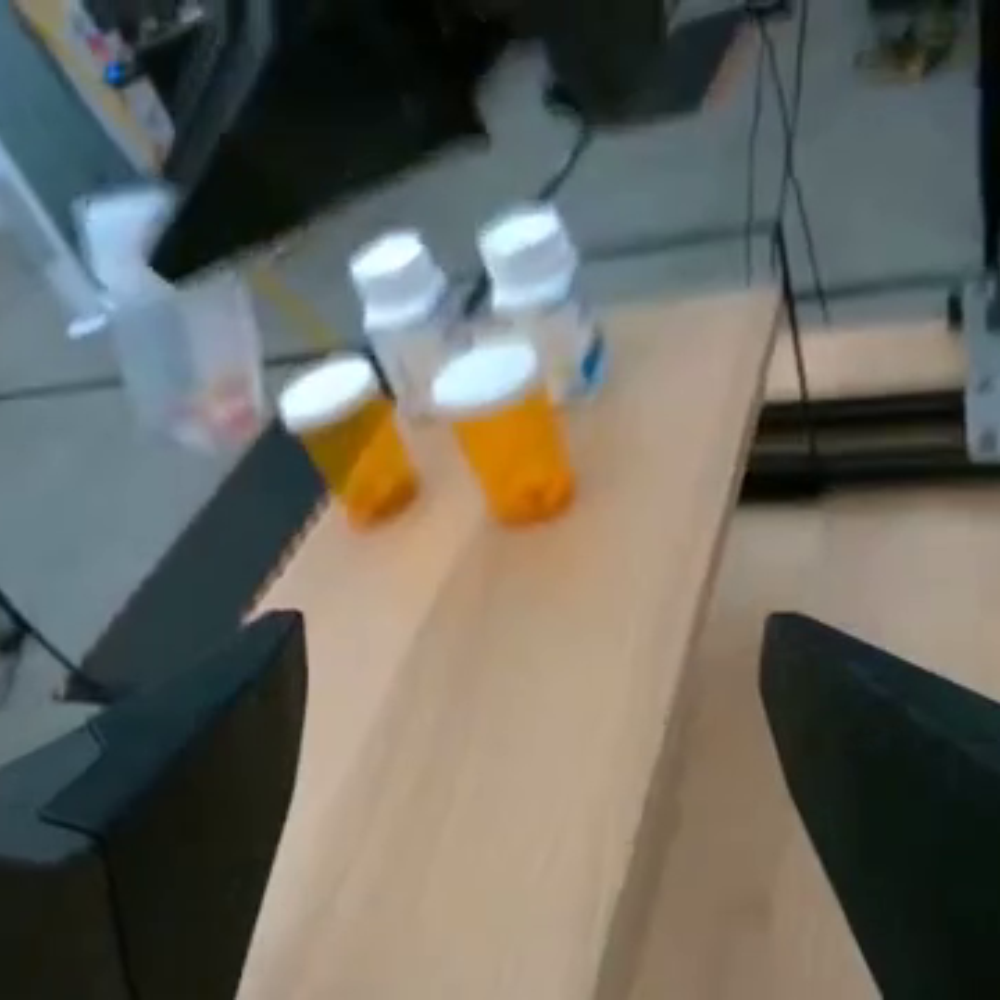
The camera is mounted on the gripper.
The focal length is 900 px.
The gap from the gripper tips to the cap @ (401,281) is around 356 mm.
